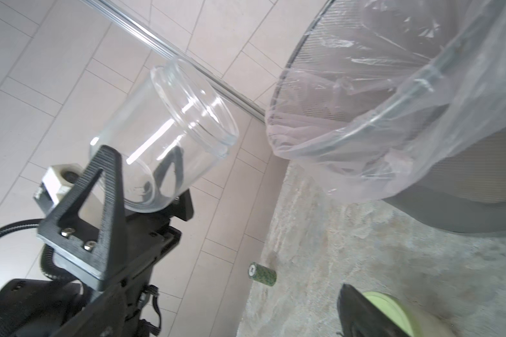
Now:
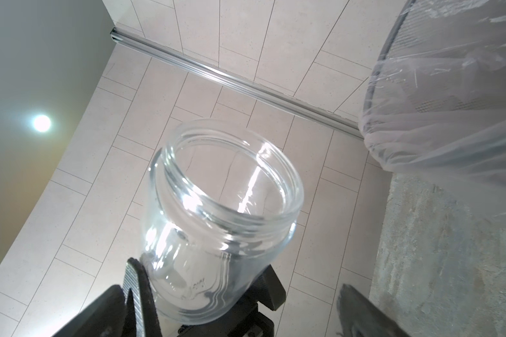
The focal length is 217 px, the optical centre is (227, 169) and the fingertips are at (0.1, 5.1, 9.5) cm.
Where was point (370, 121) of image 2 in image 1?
[272, 116]
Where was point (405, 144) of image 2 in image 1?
[290, 137]
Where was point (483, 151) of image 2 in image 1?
[321, 148]
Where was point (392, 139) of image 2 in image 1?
[283, 133]
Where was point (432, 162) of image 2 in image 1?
[299, 152]
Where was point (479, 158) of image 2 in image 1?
[320, 152]
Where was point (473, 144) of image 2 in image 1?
[318, 143]
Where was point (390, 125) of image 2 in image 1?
[284, 121]
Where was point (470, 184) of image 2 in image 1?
[317, 169]
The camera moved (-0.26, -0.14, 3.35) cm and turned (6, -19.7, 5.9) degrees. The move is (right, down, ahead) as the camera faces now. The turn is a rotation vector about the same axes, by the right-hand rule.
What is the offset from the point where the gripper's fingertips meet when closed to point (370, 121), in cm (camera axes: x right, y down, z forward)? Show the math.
In image 1: (272, 116)
Lens distortion: small
Corrected for the turn = (272, 116) rotated by (-6, 19.7, -5.9) degrees = (352, 125)
Shift in x = 352 - 370 = -18 px
Pixels from centre = 352 - 227 = 125 px
Depth = (focal length · move right - pixels from centre · move ahead) / shift = (217 · (-0.26) - 125 · 3.35) / (-18) = (-56.42 - 418.75) / (-18) = -475.17 / (-18) = 26.4 cm
Right of the camera ≈ 17.4 cm
Down from the camera ≈ -5.5 cm
Offset = (right, down, depth) - fingertips = (17.4, -5.5, 26.4) - (0.1, 5.1, 9.5) = (17.3, -10.6, 16.9) cm
Would closing now pinch that exact spot? no
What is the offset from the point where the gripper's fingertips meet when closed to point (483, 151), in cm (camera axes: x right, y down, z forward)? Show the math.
In image 1: (321, 148)
Lens distortion: small
Corrected for the turn = (321, 148) rotated by (-6, 19.7, -5.9) degrees = (426, 152)
Shift in x = 426 - 483 = -57 px
Pixels from centre = 426 - 227 = 199 px
Depth = (focal length · move right - pixels from centre · move ahead) / shift = (217 · (-0.26) - 199 · 3.35) / (-57) = (-56.42 - 666.65) / (-57) = -723.07 / (-57) = 12.7 cm
Right of the camera = (x - centre x) · depth / focal length = (483 - 227) · 12.7 / 217 = 15.0 cm
Down from the camera = (y - centre y) · depth / focal length = (151 - 169) · 12.7 / 217 = -1.1 cm
Offset = (right, down, depth) - fingertips = (15.0, -1.1, 12.7) - (0.1, 5.1, 9.5) = (14.9, -6.2, 3.2) cm
Would closing now pinch that exact spot? no
